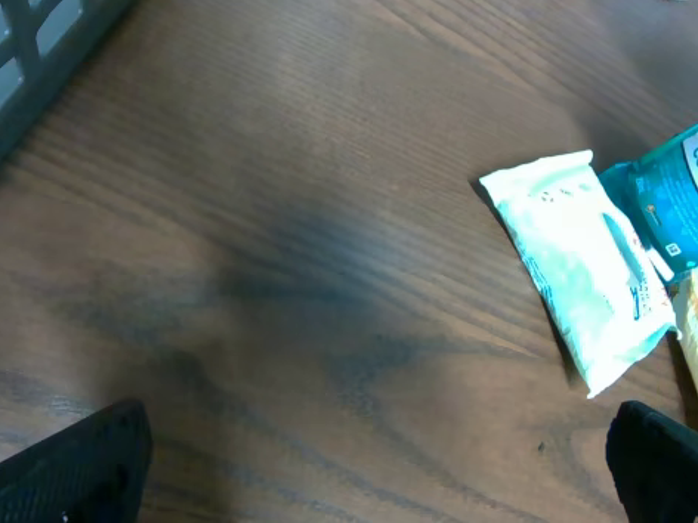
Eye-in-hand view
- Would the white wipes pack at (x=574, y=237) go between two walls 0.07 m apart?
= Yes.
